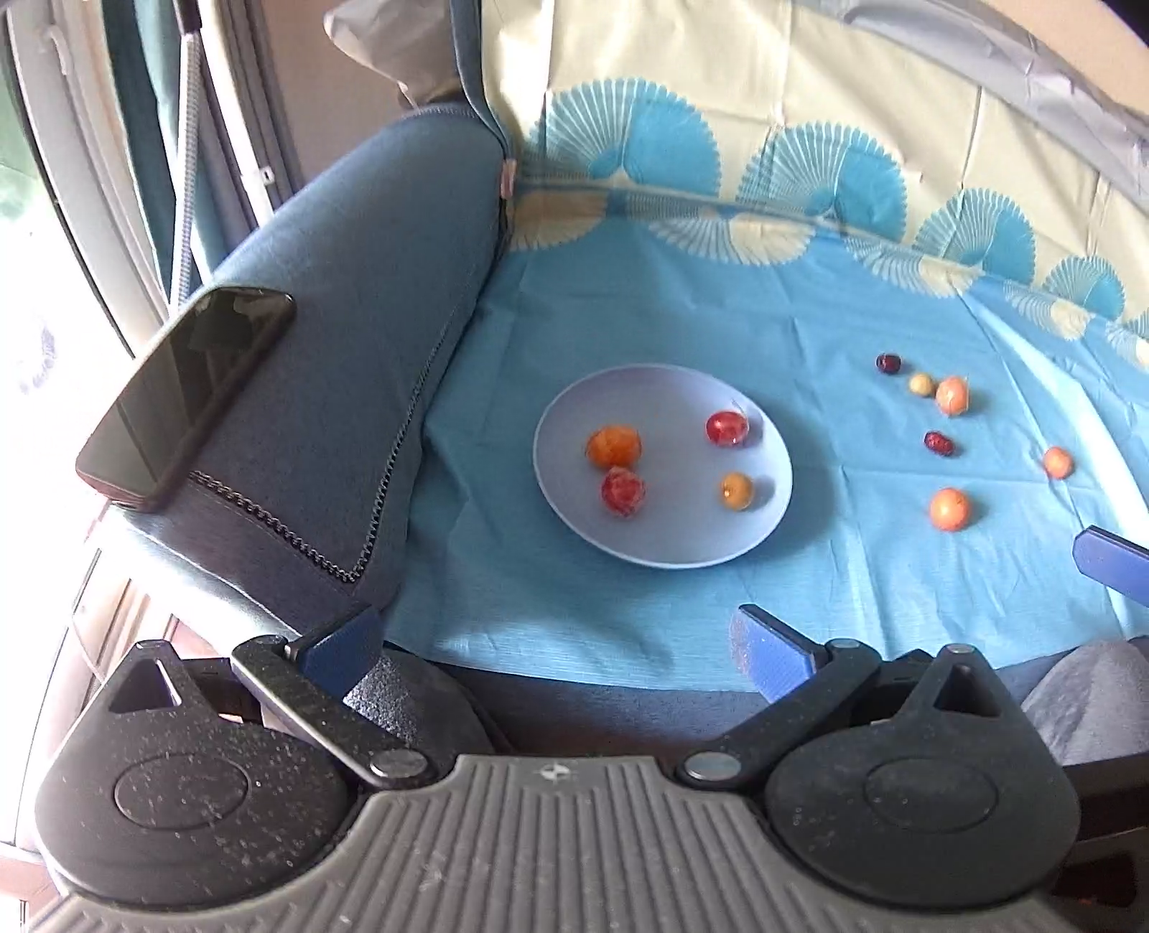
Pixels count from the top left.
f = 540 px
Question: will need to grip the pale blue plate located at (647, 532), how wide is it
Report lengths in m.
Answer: 0.197 metres.

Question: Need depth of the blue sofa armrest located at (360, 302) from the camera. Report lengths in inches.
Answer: 13.6 inches.

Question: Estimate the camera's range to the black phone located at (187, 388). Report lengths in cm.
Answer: 23.8 centimetres.

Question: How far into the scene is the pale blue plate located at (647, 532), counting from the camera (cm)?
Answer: 37.0 centimetres.

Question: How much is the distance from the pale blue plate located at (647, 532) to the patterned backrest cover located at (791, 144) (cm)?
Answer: 58.3 centimetres.

